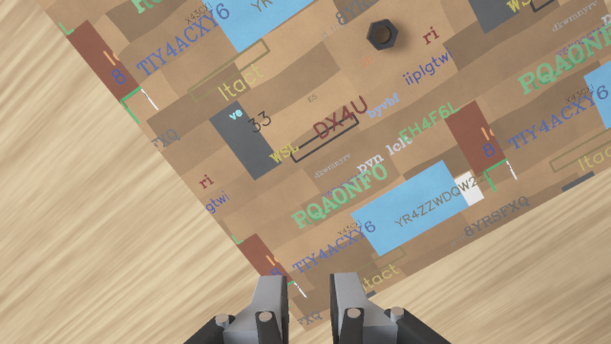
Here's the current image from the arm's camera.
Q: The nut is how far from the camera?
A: I'd estimate 26.6 centimeters.
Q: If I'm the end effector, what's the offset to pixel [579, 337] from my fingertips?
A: 21.8 centimeters right, 14.2 centimeters down and 11.9 centimeters forward to get there.
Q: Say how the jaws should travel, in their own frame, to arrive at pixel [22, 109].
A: 18.0 centimeters left, 4.2 centimeters up and 13.3 centimeters forward to get there.
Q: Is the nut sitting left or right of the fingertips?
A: Right, judging by the image.
